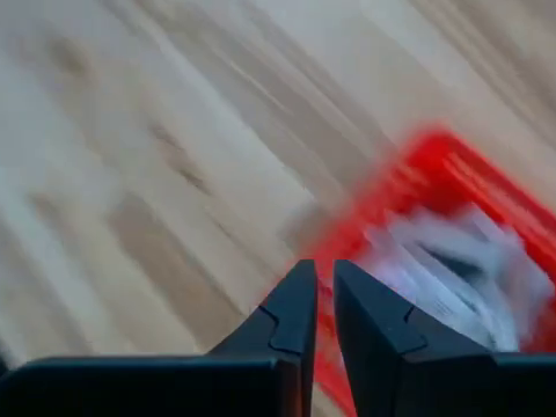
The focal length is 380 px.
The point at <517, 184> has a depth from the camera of 17.3cm.
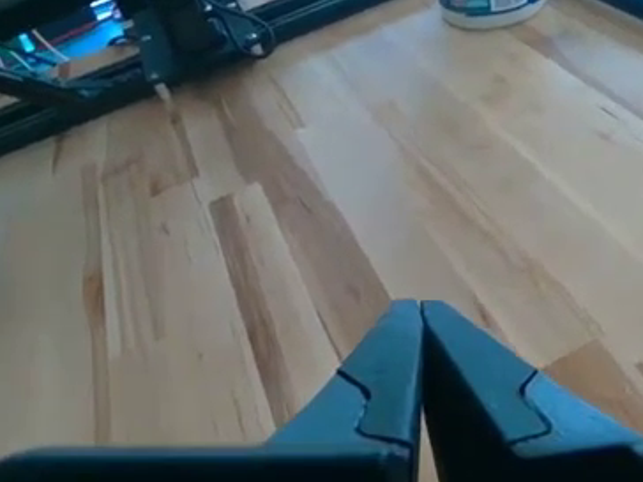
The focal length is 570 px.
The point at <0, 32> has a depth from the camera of 83.1cm.
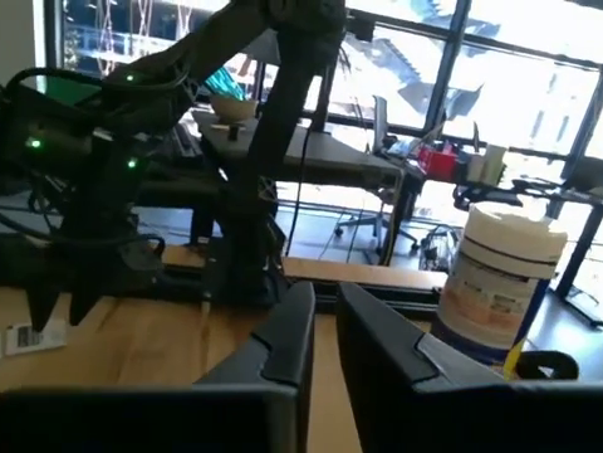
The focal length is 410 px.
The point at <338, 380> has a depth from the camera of 47.0cm.
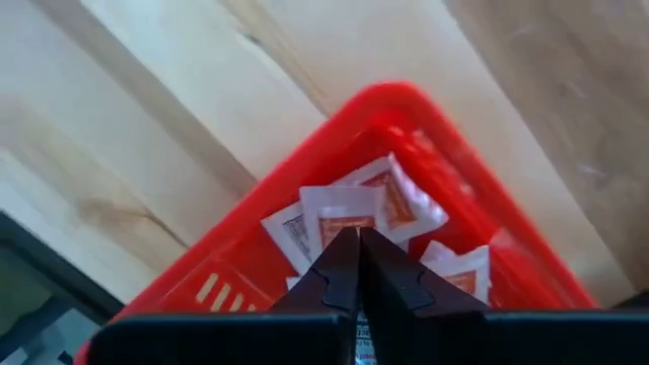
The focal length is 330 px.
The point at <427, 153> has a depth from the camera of 11.9cm.
